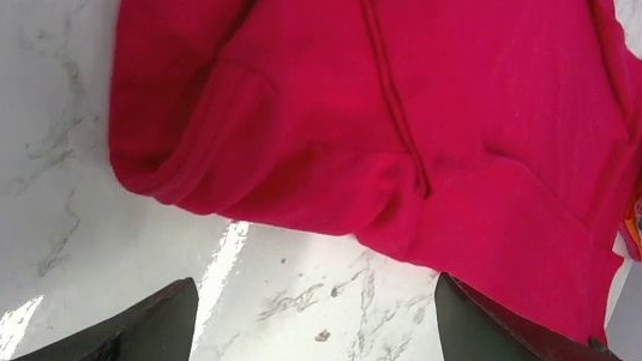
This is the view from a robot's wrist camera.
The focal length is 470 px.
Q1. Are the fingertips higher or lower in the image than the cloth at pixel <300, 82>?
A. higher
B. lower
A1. B.

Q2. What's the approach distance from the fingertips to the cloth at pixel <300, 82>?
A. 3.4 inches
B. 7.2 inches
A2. A.

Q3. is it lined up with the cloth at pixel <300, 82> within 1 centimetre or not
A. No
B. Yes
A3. A.

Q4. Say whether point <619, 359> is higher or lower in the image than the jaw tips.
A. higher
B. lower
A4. B.

